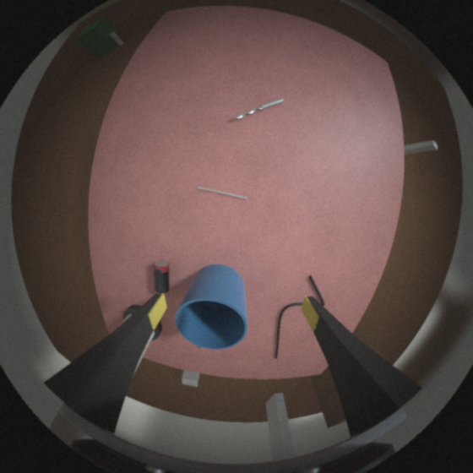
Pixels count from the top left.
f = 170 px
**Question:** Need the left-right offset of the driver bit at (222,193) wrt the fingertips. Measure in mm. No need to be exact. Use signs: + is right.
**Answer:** -17

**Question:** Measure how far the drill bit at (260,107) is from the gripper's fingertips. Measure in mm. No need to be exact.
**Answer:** 260

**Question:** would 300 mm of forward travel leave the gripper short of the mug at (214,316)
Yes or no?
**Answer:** No

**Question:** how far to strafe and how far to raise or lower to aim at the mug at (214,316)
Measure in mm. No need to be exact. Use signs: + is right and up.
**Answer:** (-35, -117)

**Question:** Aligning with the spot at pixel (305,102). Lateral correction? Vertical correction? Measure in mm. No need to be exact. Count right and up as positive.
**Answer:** (116, 239)

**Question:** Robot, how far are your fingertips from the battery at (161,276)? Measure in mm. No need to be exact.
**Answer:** 178

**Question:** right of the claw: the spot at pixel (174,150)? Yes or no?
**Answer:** No

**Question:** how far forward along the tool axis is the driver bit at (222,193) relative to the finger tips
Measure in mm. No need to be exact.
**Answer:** 149

